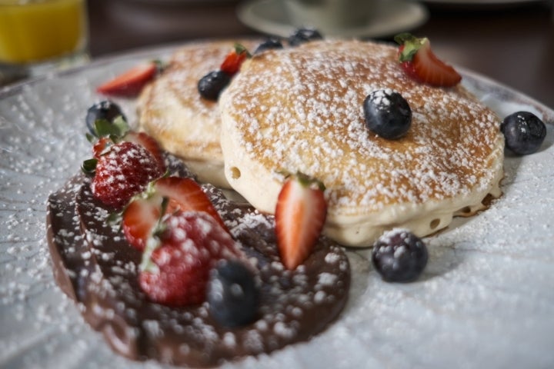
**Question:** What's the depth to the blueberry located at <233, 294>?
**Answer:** 9.1 inches

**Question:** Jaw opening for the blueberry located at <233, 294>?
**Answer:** 0.7 inches

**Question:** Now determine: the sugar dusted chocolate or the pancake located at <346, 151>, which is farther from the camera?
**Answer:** the pancake

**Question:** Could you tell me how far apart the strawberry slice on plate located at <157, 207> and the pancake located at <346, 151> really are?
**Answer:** 2.5 inches

